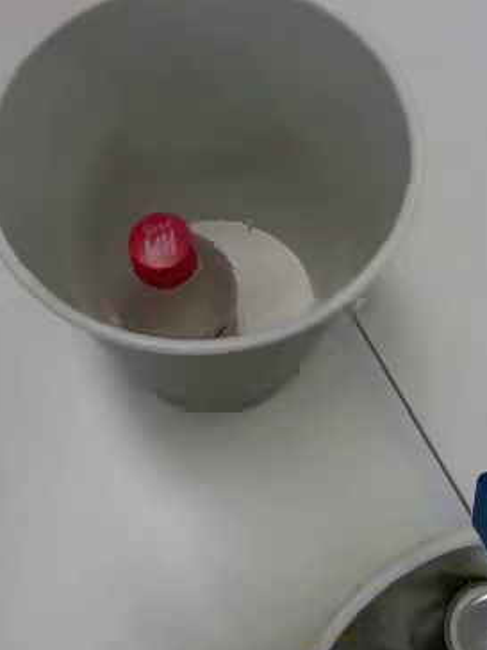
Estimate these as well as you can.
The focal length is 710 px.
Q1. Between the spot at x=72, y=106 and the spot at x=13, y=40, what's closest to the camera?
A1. spot at x=72, y=106

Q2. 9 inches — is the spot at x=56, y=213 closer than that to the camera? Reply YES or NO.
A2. NO

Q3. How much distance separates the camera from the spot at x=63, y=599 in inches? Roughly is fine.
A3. 18

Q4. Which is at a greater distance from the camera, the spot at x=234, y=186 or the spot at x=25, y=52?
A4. spot at x=234, y=186

